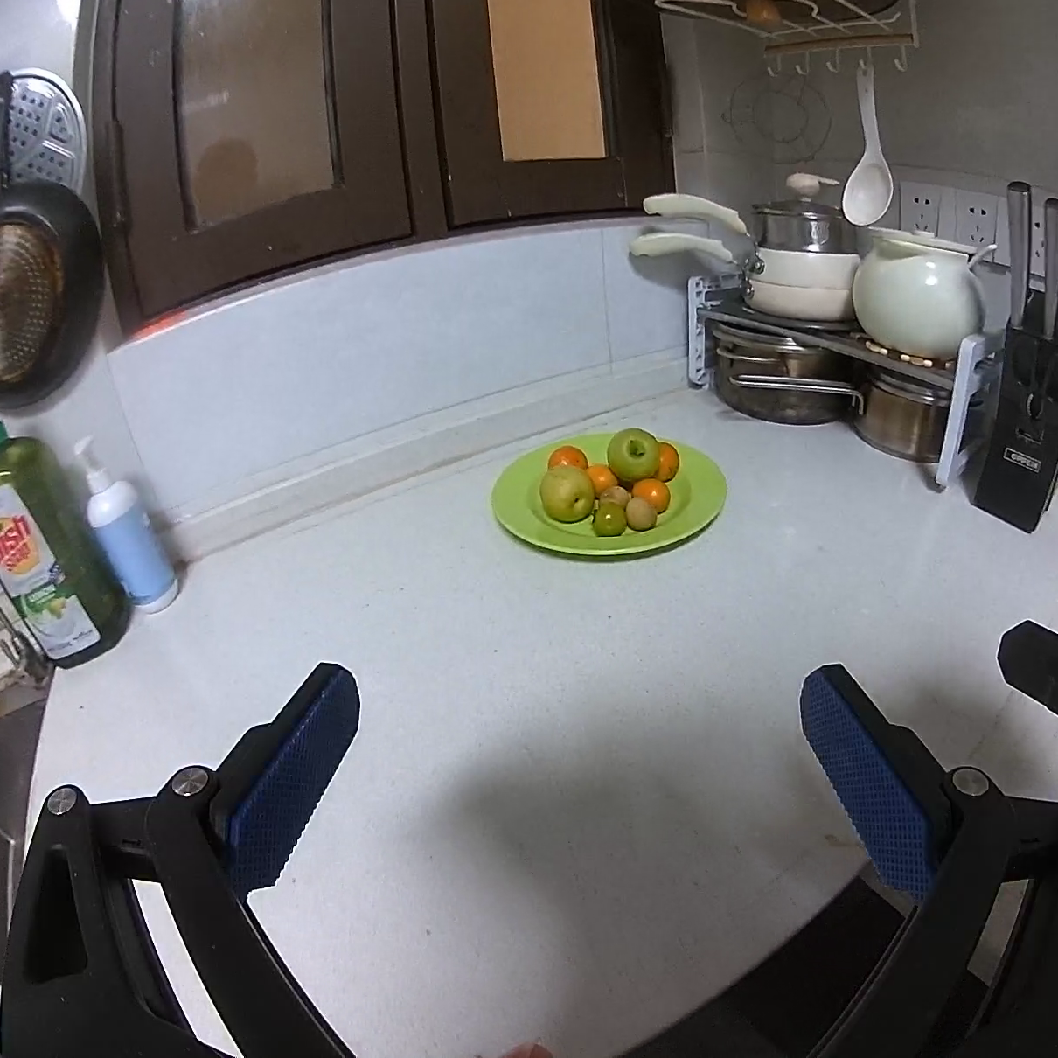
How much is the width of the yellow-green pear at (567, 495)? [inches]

Around 1.9 in, I'd say.

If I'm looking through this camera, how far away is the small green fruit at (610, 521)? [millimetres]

Roughly 452 mm from the viewpoint.

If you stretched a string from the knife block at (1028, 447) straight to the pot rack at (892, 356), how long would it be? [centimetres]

Around 17.5 cm, point to point.

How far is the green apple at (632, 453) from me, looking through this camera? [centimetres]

It's about 47.8 cm away.

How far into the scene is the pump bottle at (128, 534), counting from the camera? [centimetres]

About 37.0 cm from the camera.

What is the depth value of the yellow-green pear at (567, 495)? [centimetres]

I'd estimate 46.5 cm.

